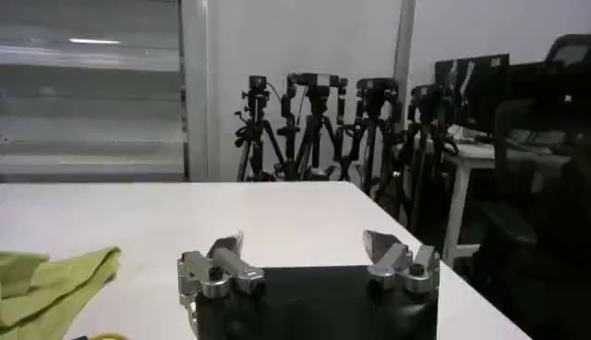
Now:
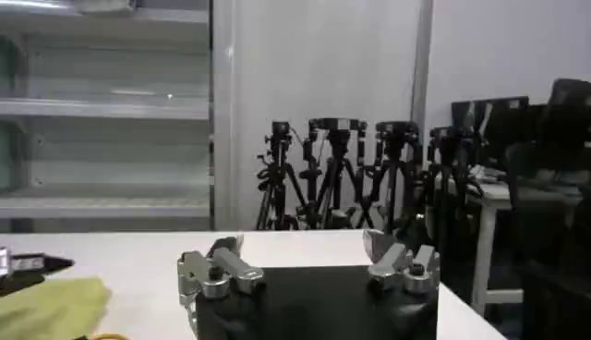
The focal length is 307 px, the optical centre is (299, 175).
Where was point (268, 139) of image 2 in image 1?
[245, 95]
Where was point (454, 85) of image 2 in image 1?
[439, 42]
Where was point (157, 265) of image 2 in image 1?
[119, 216]
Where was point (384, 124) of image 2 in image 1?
[365, 81]
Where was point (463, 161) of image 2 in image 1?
[442, 120]
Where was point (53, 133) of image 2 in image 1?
[9, 84]
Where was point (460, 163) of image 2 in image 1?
[439, 122]
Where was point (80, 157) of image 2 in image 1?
[44, 112]
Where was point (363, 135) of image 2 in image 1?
[343, 92]
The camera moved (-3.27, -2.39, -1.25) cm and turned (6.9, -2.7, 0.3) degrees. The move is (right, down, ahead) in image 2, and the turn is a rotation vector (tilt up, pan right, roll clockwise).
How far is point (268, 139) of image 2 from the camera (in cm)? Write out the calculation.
Match in image 1: (245, 95)
Lens distortion: small
With the camera's turn undone = (245, 95) rotated by (-6.9, 2.7, -0.3) degrees = (261, 134)
Shift in x = 261 - 268 = -7 px, too small to triangulate
Depth: about 136.7 cm
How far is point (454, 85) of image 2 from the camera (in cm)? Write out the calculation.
Match in image 1: (439, 42)
Lens distortion: small
With the camera's turn undone = (439, 42) rotated by (-6.9, 2.7, -0.3) degrees = (450, 81)
Shift in x = 450 - 454 = -4 px, too small to triangulate
Depth: about 185.2 cm
